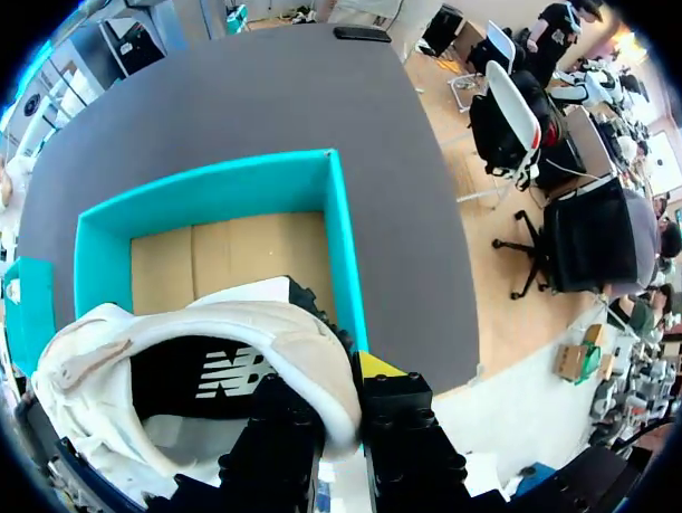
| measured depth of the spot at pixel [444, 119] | 54.5 in |
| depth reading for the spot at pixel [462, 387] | 13.8 in |
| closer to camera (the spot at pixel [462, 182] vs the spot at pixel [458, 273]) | The spot at pixel [458, 273] |
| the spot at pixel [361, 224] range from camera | 14.0 in |
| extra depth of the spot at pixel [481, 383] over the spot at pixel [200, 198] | 33.7 in |
